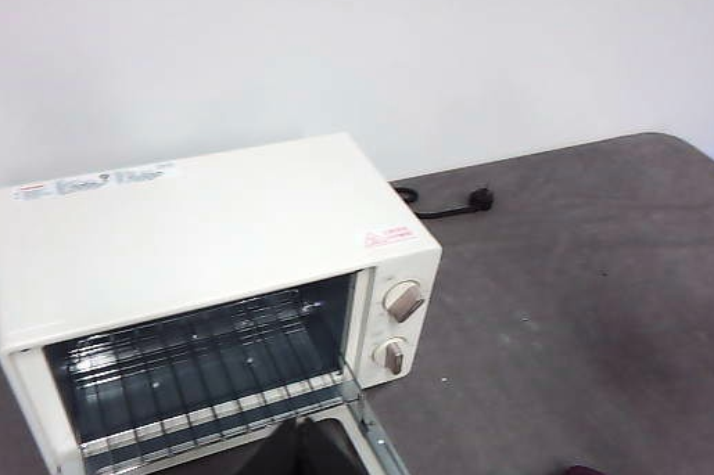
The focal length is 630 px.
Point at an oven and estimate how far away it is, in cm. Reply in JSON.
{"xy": [193, 303], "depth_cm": 47.9}
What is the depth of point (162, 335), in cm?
68.0
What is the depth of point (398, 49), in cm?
83.9
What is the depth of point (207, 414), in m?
0.602
